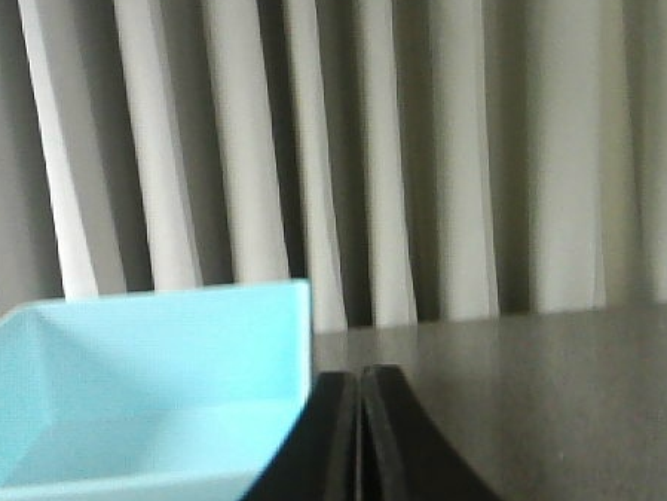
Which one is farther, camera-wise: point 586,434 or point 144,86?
Point 144,86.
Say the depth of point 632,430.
About 51.7 centimeters.
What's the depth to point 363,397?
About 11.0 centimeters.
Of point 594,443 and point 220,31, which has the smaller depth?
Point 594,443.
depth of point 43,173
About 82.9 centimeters.
